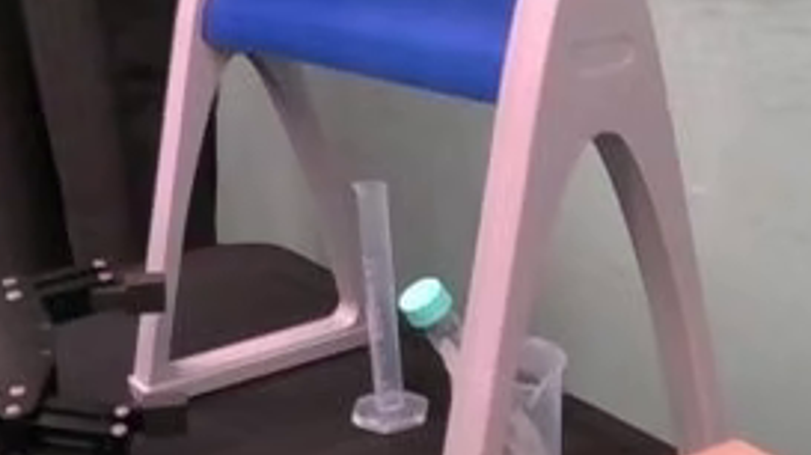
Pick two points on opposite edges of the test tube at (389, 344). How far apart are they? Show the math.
Physical size ~ 12.9 cm
Edge pixels: (389, 194), (389, 432)
Size in pixels = 432 - 194 = 238 px
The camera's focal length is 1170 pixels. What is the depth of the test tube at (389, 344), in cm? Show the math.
Distance = focal length * physical size / size in pixels = 1170 * 12.9 / 238 = 63.4 cm
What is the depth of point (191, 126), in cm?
64.7
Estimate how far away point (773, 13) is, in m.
0.789
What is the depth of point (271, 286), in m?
0.852
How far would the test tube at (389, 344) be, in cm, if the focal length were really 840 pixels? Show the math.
Distance = focal length * physical size / size in pixels = 840 * 12.9 / 238 = 45.5 cm
